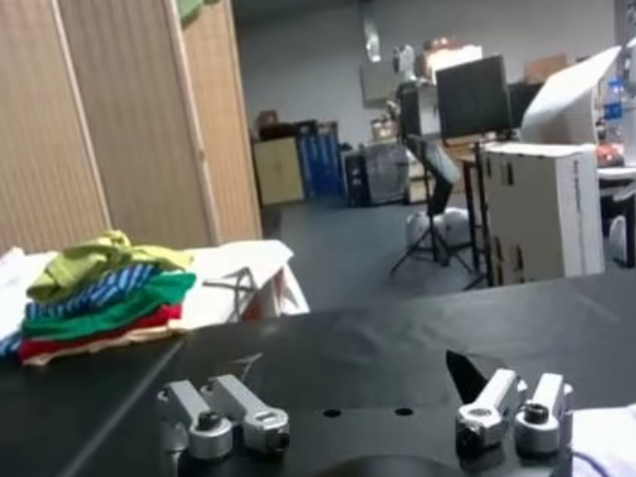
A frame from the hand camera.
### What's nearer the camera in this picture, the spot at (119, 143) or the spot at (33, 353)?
The spot at (33, 353) is nearer the lens.

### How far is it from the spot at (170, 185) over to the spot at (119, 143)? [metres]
approx 0.28 m

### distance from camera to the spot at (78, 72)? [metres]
2.14 m from the camera.

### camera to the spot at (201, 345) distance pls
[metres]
Estimated at 0.64 m.

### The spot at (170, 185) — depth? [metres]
I'd say 2.20 m.

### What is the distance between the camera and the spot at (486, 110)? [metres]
That's 2.13 m.

